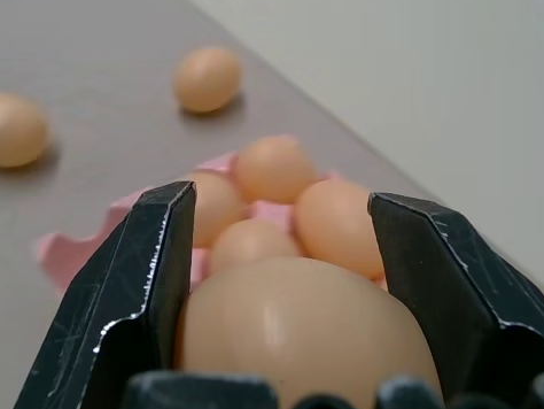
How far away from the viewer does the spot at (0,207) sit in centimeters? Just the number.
22.7
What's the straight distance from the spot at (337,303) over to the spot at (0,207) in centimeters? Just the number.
21.5
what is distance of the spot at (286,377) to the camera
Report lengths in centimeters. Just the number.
6.8
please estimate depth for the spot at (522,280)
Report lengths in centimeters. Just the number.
6.7
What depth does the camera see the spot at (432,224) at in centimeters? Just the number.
7.6
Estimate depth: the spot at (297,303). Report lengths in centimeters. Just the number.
7.4
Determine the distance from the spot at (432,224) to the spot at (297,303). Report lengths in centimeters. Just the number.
2.6
